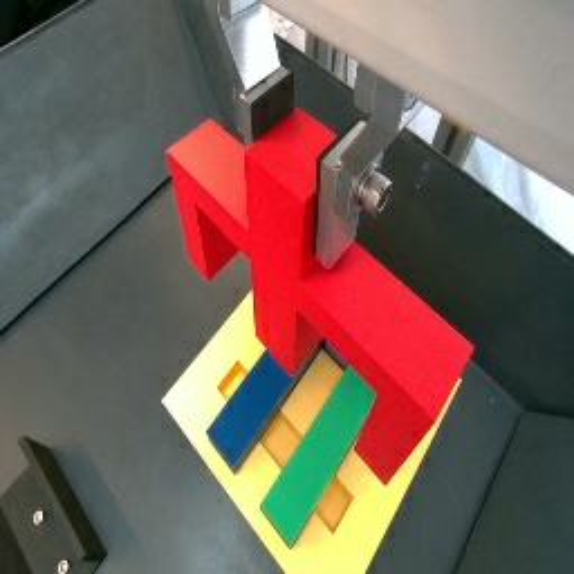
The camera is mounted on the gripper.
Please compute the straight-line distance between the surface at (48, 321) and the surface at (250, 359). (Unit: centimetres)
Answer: About 28.8 cm
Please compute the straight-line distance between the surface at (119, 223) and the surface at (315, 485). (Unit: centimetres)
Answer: About 39.8 cm
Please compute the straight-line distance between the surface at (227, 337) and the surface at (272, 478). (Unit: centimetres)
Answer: About 12.4 cm
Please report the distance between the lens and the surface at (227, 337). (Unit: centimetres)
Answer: About 39.7 cm
